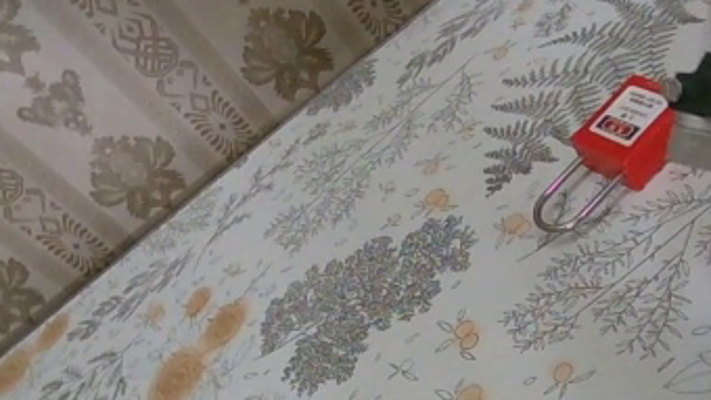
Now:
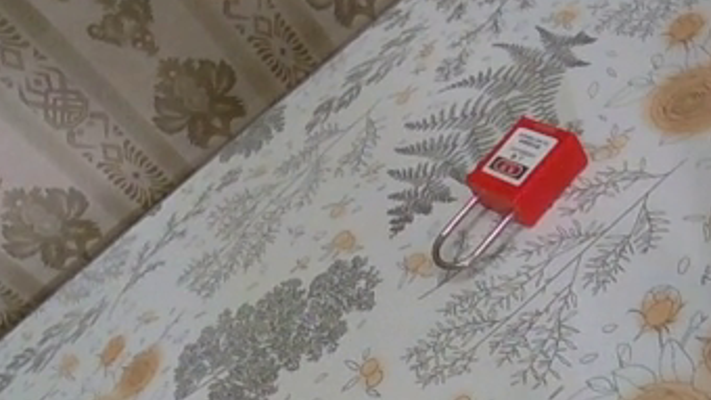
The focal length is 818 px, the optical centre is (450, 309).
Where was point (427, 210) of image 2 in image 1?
[526, 170]
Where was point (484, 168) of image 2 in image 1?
[591, 127]
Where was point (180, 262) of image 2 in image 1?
[267, 216]
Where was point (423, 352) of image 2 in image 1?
[521, 317]
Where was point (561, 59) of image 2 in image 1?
[672, 15]
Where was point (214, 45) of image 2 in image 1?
out of view
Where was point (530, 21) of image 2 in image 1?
out of view
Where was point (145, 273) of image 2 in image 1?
[231, 225]
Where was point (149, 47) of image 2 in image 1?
out of view
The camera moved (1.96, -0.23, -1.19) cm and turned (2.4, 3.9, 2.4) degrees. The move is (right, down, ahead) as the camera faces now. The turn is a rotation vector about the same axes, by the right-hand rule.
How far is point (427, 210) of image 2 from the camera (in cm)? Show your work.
Match in image 1: (526, 170)
Lens distortion: small
With the camera's turn undone = (526, 170) rotated by (-2.4, -3.9, -2.4) degrees = (465, 204)
Shift in x = 465 - 427 = 38 px
Pixels from centre = 465 - 450 = 15 px
Depth = (focal length × move right - pixels from centre × move ahead) / shift = (818 × 1.96 - 15 × (-1.19)) / 38 = (1603.28 - (-17.85)) / 38 = 1621.13 / 38 = 42.7 cm
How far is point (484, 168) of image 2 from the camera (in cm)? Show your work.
Match in image 1: (591, 127)
Lens distortion: small
With the camera's turn undone = (591, 127) rotated by (-2.4, -3.9, -2.4) degrees = (526, 160)
Shift in x = 526 - 484 = 42 px
Pixels from centre = 526 - 450 = 76 px
Depth = (focal length × move right - pixels from centre × move ahead) / shift = (818 × 1.96 - 76 × (-1.19)) / 42 = (1603.28 - (-90.44)) / 42 = 1693.72 / 42 = 40.3 cm
